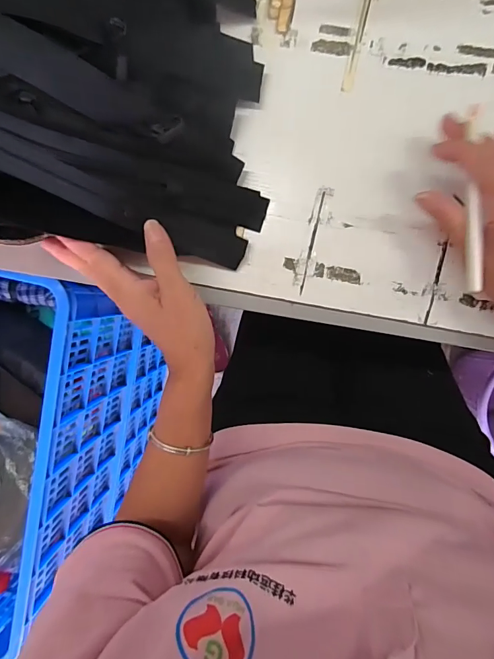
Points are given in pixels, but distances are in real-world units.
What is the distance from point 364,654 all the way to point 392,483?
0.198 meters

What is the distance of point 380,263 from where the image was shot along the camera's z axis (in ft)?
1.158

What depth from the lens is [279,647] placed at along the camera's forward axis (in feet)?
0.715

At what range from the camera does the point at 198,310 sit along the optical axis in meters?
0.318

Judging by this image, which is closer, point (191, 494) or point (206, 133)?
point (206, 133)

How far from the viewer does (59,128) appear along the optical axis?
0.286 meters

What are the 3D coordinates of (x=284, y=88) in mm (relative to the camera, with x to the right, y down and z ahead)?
(34, -213, 350)

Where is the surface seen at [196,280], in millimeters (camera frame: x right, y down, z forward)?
(-47, -46, 367)

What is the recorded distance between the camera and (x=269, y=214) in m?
0.361

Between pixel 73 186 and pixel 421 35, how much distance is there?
0.313m

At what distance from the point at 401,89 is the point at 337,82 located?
0.179 feet

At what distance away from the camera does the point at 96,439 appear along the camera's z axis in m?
0.759

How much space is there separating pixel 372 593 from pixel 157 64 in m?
0.400

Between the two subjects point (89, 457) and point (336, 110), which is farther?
point (89, 457)

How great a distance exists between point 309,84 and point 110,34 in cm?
16.6

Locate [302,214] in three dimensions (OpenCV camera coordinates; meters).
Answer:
(0.050, -0.104, 0.358)

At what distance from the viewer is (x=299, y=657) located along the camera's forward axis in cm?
21.4

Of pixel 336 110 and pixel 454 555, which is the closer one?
pixel 454 555

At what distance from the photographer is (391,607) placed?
0.244m

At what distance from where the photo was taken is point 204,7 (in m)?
0.327

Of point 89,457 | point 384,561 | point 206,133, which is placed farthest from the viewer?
point 89,457

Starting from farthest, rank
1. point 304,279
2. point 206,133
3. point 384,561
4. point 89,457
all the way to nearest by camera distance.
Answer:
1. point 89,457
2. point 304,279
3. point 206,133
4. point 384,561

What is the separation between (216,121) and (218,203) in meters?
0.064
